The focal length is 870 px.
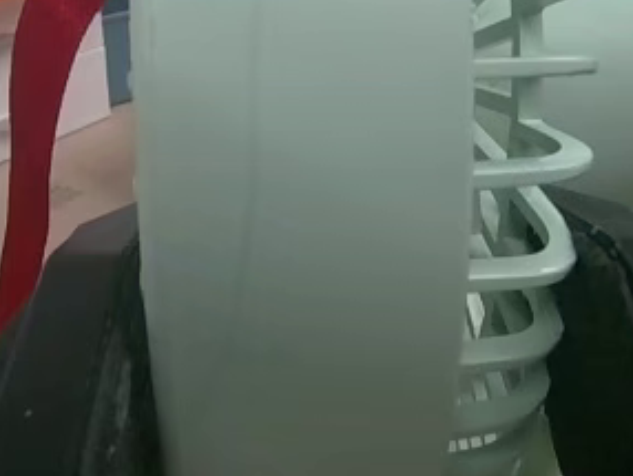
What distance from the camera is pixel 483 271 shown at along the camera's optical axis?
72 mm

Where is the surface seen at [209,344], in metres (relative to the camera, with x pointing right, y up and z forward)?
(-0.008, -0.008, 0.067)

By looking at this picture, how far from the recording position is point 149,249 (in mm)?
64

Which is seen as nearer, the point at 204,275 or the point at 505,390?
the point at 204,275

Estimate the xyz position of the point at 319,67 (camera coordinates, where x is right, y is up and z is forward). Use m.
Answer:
(0.000, 0.012, 0.061)

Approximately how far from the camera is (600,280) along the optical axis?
0.242 feet

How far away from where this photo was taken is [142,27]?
6.0 centimetres

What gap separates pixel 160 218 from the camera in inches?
2.48

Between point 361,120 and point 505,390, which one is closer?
point 361,120

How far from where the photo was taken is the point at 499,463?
88 millimetres

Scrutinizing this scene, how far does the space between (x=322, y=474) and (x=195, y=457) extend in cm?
1.1

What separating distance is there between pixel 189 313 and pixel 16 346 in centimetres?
1.3

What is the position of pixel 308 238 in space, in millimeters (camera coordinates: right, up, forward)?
(-1, 0, 63)

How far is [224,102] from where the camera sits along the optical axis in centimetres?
6.1

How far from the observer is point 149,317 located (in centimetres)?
6.7

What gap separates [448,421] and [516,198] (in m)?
0.022

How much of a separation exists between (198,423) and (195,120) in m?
0.025

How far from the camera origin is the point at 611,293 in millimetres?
72

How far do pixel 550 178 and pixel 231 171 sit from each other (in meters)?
0.027

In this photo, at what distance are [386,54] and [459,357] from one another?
25mm
